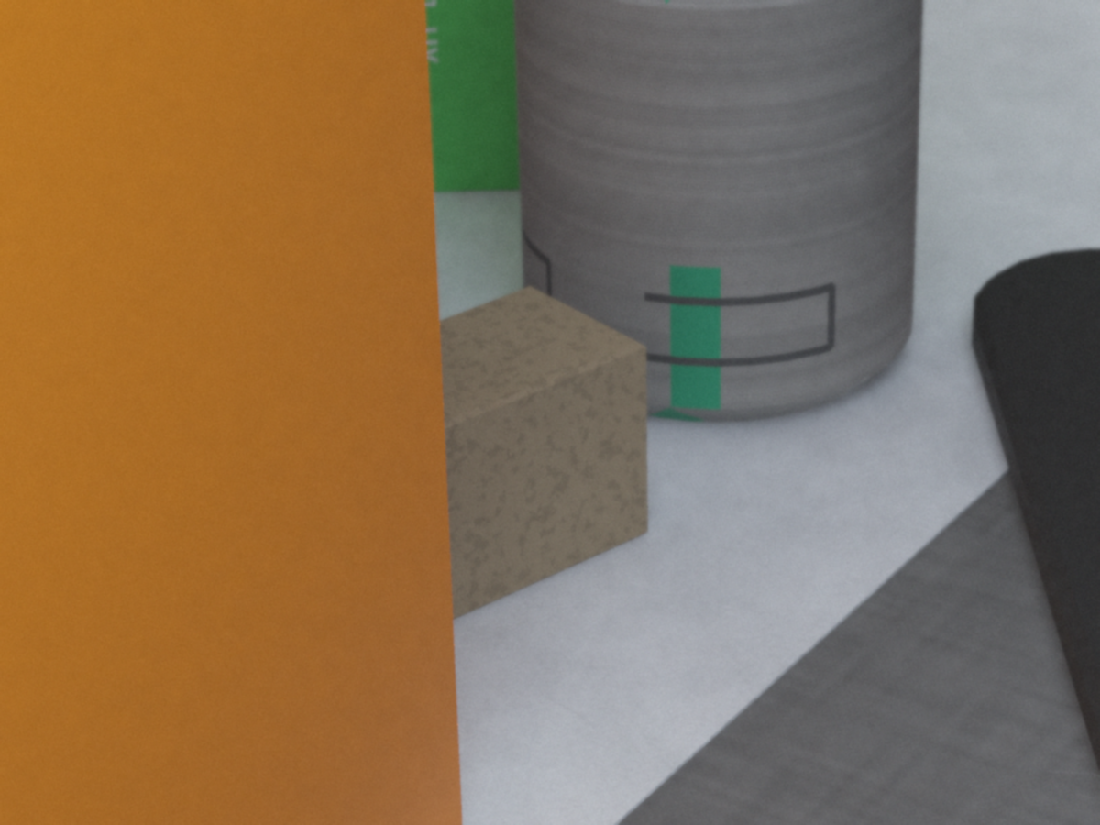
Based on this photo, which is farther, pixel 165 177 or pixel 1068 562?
pixel 1068 562

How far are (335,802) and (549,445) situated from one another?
11.2 cm

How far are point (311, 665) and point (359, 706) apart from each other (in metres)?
0.019

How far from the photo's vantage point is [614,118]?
0.551 meters

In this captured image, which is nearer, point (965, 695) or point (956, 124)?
point (965, 695)

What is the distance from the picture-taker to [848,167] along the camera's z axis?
557 millimetres

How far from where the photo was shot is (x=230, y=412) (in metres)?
0.375

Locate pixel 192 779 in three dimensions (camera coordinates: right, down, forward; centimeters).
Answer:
(-4.3, 4.4, 38.2)

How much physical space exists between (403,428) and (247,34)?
7.7 cm

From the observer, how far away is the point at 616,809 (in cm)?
47.5

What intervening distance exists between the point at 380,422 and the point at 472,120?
0.255 meters

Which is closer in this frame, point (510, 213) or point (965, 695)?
point (965, 695)

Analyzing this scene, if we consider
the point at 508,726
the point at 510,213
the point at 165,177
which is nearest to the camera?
the point at 165,177

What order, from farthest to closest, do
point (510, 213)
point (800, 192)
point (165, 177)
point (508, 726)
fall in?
point (510, 213) → point (800, 192) → point (508, 726) → point (165, 177)

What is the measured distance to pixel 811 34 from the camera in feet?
1.774

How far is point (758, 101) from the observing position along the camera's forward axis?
0.544 metres

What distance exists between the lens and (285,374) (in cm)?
38.7

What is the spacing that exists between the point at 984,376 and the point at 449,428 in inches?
4.89

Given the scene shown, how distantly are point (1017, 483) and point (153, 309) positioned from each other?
233mm

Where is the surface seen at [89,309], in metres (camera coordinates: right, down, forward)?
(-0.049, -0.011, 0.340)

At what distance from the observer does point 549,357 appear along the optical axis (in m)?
0.524

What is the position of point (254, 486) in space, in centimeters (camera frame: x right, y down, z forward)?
(-3.6, 0.9, 38.5)

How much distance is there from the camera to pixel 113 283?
0.344m
